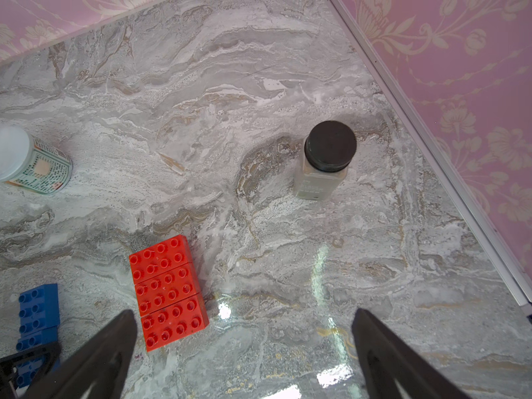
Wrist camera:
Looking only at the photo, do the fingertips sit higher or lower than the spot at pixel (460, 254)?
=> Lower
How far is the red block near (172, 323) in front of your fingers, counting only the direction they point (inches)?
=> 3.5 in
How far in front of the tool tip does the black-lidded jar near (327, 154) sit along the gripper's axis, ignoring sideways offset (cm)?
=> 12.7 cm
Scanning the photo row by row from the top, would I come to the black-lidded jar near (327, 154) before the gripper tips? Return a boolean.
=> True
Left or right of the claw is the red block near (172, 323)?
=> Left
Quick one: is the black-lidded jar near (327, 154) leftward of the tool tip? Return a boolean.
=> False
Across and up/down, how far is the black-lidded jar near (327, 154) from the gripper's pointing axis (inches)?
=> Right by 2.8 in / up by 1.2 in
